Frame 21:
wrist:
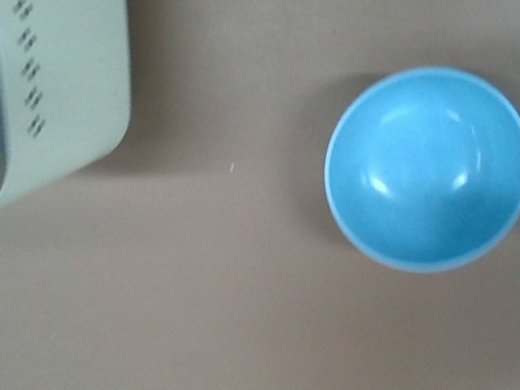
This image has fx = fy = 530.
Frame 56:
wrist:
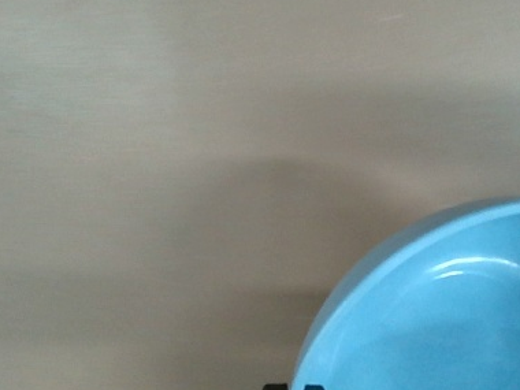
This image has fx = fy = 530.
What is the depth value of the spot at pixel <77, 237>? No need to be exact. Approx. 238 millimetres.
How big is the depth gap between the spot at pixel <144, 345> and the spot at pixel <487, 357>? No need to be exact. Approx. 69 millimetres.
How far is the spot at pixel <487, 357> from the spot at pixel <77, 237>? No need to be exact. Approx. 175 millimetres.
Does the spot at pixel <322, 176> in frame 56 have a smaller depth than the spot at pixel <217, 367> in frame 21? Yes.
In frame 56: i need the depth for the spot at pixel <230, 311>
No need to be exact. Approx. 243 millimetres.
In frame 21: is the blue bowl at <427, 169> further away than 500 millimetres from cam No.
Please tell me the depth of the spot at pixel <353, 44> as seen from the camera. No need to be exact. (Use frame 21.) Approx. 378 millimetres.
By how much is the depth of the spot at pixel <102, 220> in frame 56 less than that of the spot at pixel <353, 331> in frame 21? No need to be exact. 201 millimetres.
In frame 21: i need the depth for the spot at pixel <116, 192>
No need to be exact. Approx. 432 millimetres.
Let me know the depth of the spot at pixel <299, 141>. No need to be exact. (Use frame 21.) Approx. 402 millimetres.
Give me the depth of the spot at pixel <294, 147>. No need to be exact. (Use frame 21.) Approx. 403 millimetres.
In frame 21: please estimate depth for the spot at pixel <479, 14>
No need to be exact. Approx. 359 millimetres.
